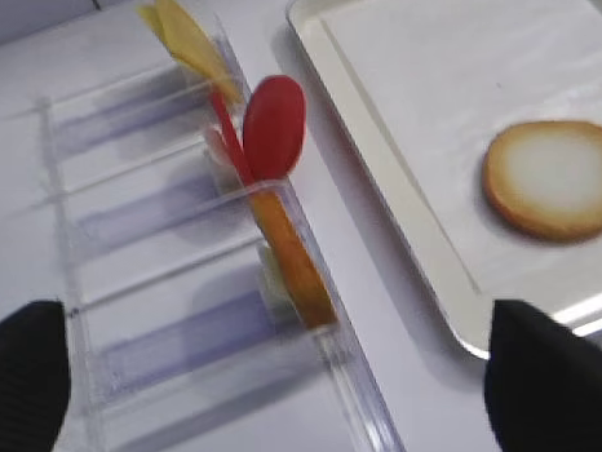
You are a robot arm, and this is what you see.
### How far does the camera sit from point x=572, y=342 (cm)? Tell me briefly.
That's 10.1 cm.

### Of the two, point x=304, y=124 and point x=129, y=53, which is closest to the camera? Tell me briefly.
That's point x=304, y=124.

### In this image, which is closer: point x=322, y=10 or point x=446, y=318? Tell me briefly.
It looks like point x=446, y=318 is nearer.

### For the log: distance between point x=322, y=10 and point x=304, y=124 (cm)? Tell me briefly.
18.4 cm

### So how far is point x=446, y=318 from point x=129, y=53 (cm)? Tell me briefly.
Just about 37.8 cm.

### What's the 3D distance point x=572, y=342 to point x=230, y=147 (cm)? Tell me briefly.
They're about 34.7 cm apart.

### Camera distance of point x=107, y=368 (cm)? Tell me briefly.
Its depth is about 42.9 cm.

